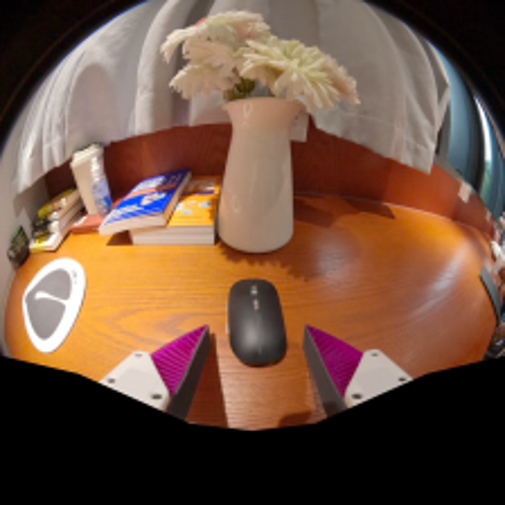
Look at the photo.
Q: Okay, the wooden table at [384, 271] versus the tall cream vase: which one's closer to the camera?
Options: the wooden table | the tall cream vase
A: the tall cream vase
Q: How much is the width of the dark mouse?
Options: 5.4 cm | 2.6 cm
A: 5.4 cm
